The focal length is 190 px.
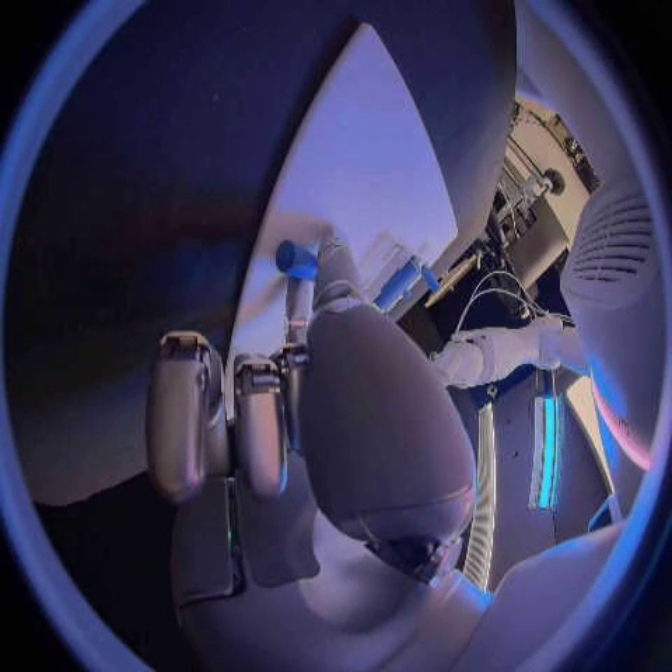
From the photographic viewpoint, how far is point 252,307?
0.390 ft

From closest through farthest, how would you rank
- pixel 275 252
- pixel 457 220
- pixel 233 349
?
1. pixel 275 252
2. pixel 233 349
3. pixel 457 220

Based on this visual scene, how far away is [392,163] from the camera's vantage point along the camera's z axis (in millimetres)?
91

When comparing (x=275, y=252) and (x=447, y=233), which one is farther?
(x=447, y=233)

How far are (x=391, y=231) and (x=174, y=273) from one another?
0.526 feet

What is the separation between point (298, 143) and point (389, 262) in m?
0.131

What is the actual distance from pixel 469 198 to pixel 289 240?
27.8cm

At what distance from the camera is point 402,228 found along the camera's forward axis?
16.1 cm

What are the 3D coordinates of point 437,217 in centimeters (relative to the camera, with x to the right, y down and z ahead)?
(12.7, -11.3, 18.9)

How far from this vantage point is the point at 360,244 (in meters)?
0.142

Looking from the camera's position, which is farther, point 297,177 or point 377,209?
point 377,209

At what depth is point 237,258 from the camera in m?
0.087

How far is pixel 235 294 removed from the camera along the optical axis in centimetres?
10.5

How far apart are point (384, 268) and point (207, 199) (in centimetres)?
15.4

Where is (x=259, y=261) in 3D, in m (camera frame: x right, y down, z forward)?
(-0.039, -0.032, 0.094)

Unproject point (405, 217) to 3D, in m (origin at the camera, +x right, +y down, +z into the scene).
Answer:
(0.066, -0.084, 0.149)

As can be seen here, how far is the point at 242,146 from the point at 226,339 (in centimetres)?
11.0

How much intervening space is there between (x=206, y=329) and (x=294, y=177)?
0.093m

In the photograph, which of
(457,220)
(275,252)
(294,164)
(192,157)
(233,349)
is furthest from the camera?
(457,220)

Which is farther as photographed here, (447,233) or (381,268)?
(447,233)

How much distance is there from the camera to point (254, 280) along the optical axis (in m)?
0.102

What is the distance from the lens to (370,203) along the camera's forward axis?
0.362 feet

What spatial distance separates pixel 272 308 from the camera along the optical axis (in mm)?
135
